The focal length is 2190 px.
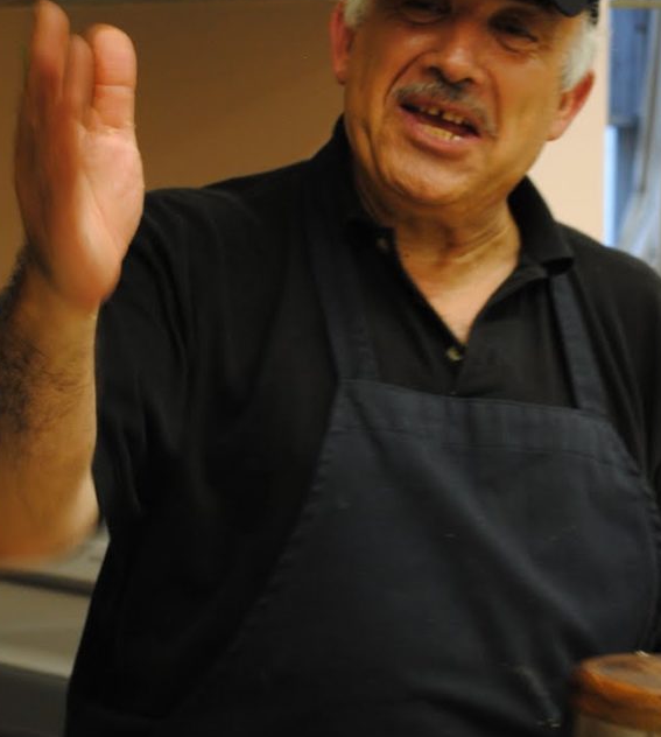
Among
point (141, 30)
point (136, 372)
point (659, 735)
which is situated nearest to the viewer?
point (659, 735)

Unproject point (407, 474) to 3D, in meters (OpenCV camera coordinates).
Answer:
(0.05, 0.07, 1.50)

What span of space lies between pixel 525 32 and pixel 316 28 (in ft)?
2.86

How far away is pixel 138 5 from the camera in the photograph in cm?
255

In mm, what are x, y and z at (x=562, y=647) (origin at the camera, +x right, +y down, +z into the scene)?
(162, 195, 1521)

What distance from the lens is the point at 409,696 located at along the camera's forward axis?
1.46 meters

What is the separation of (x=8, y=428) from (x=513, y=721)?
1.41 ft

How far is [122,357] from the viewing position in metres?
1.42

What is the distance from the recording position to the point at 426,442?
1.51m

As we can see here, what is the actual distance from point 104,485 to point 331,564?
0.57 feet

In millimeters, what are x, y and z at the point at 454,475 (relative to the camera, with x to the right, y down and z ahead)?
(85, 74, 1511)

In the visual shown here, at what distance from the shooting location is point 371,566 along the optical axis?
1.47 m

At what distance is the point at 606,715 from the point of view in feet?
4.03

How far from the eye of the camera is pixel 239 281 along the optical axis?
1.51m

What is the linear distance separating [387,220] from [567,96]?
0.17m

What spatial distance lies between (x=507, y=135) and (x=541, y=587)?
315 millimetres

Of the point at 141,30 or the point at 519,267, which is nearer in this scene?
the point at 519,267

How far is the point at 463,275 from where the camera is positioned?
158cm

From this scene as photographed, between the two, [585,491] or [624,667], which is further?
[585,491]

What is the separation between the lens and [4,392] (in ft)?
4.18

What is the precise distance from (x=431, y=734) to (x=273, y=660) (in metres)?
0.12

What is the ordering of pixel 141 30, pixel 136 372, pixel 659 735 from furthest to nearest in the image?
pixel 141 30, pixel 136 372, pixel 659 735

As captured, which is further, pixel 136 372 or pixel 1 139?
pixel 1 139
